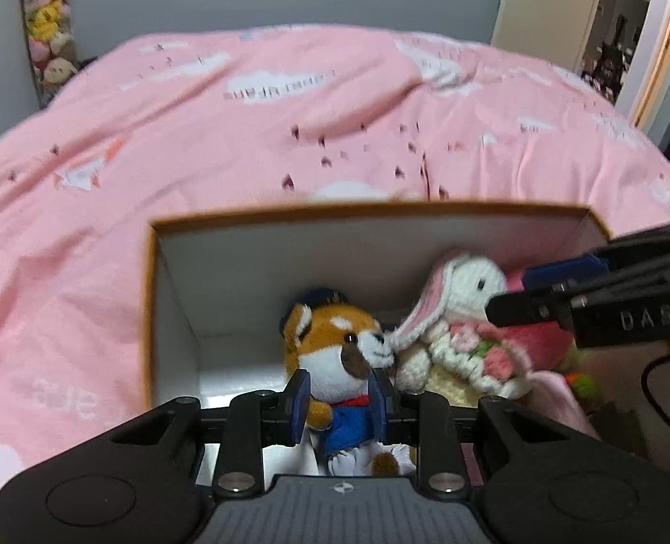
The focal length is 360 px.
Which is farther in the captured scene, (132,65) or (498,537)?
(132,65)

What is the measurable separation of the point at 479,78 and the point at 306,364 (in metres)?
0.872

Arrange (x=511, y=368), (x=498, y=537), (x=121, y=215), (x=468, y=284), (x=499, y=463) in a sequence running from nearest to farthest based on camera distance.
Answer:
1. (x=498, y=537)
2. (x=499, y=463)
3. (x=511, y=368)
4. (x=468, y=284)
5. (x=121, y=215)

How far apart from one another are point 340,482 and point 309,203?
0.429 feet

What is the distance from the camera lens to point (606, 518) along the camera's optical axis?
0.036m

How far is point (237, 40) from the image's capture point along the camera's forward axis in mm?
780

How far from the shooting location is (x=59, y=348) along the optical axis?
172 millimetres

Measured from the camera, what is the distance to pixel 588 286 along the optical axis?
111 millimetres

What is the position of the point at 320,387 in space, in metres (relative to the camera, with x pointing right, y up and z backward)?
(-0.008, -0.060, -0.179)

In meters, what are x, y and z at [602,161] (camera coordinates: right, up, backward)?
(0.313, 0.137, -0.322)

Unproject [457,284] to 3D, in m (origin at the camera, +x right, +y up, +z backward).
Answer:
(0.073, -0.007, -0.207)

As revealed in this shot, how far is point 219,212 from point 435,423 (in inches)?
4.99

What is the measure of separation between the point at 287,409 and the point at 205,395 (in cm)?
13.2

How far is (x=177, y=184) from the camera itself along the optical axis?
304 millimetres

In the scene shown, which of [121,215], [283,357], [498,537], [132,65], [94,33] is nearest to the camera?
[498,537]

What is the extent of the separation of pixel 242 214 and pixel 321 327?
7.6 cm

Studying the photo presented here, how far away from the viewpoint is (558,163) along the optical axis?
32.6 cm

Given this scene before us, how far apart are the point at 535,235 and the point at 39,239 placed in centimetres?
41.3

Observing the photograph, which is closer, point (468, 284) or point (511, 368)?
point (511, 368)

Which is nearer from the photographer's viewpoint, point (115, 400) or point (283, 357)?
point (115, 400)

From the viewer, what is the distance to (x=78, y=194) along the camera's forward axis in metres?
0.299

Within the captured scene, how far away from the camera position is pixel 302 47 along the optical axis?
0.562 m

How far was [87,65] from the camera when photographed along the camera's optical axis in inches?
53.47
